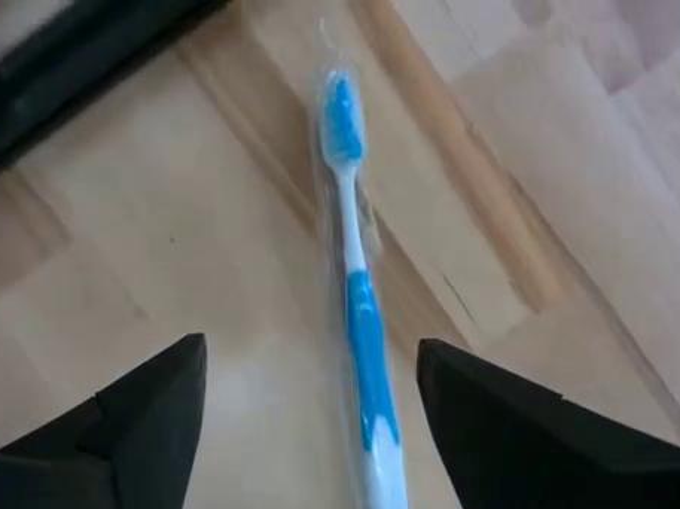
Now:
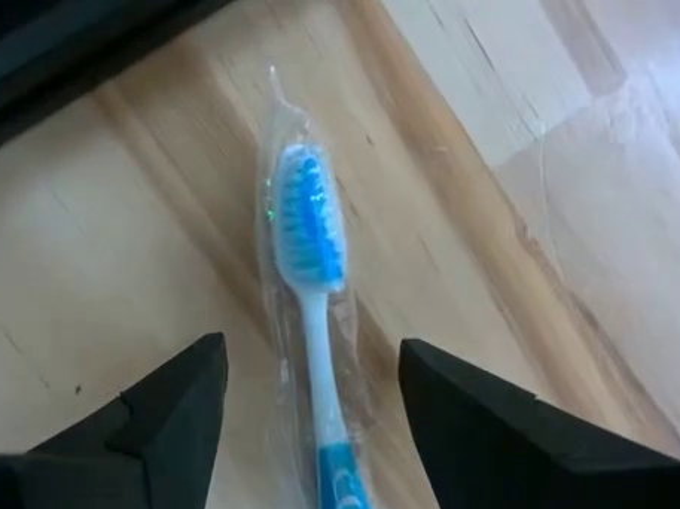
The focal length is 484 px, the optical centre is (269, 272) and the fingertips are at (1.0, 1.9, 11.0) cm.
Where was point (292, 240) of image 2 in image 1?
[332, 133]
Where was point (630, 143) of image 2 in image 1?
[552, 59]
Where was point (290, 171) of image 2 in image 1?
[331, 86]
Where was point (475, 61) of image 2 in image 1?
[436, 5]
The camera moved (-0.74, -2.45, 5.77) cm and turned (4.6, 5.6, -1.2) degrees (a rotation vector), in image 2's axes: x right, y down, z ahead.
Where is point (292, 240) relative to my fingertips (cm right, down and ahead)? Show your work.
In image 1: (332, 133)
Lens distortion: small
With the camera's turn undone = (332, 133) rotated by (-4.6, -5.6, 1.2) degrees = (286, 176)
Disparity in y = 176 − 240 = -64 px
Pixels from centre = 176 − 272 = -96 px
Depth = (focal length × move down − pixels from centre × move ahead) / disparity = (484 × (-2.45) − (-96) × 5.77) / (-64) = (-1185.8 − (-553.92)) / (-64) = -631.88 / (-64) = 9.9 cm
Right of the camera = (x − centre x) × depth / focal length = (292 − 269) × 9.9 / 484 = 0.5 cm
Down from the camera = (y − centre y) × depth / focal length = (240 − 272) × 9.9 / 484 = -0.7 cm
Offset = (right, down, depth) − fingertips = (0.5, -0.7, 9.9) − (1.0, 1.9, 11.0) = (-0.5, -2.6, -1.1) cm
Between the fingers? no
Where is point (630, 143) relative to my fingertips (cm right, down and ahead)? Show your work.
In image 1: (552, 59)
Lens distortion: small
With the camera's turn undone = (552, 59) rotated by (-4.6, -5.6, 1.2) degrees = (488, 118)
Disparity in x = 488 − 630 = -142 px
Pixels from centre = 488 − 269 = 219 px
Depth = (focal length × move right − pixels from centre × move ahead) / disparity = (484 × (-0.74) − 219 × 5.77) / (-142) = (-358.16 − 1263.63) / (-142) = -1621.79 / (-142) = 11.4 cm
Right of the camera = (x − centre x) × depth / focal length = (630 − 269) × 11.4 / 484 = 8.5 cm
Down from the camera = (y − centre y) × depth / focal length = (143 − 272) × 11.4 / 484 = -3.0 cm
Offset = (right, down, depth) − fingertips = (8.5, -3.0, 11.4) − (1.0, 1.9, 11.0) = (7.5, -4.9, 0.4) cm
Between the fingers? no
